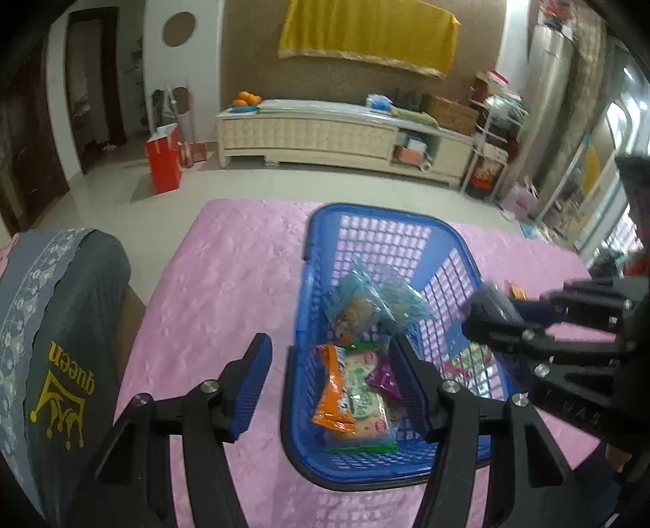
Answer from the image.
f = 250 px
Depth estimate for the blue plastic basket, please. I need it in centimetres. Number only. 27.6
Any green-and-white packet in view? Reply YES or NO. YES
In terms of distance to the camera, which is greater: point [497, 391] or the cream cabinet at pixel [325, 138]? cream cabinet at pixel [325, 138]
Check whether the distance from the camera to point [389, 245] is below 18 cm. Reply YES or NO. NO
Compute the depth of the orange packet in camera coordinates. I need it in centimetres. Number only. 20.5
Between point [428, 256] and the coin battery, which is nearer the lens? No coin battery in this image
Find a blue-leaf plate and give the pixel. Blue-leaf plate not found
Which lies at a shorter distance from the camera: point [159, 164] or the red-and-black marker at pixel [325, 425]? Not found
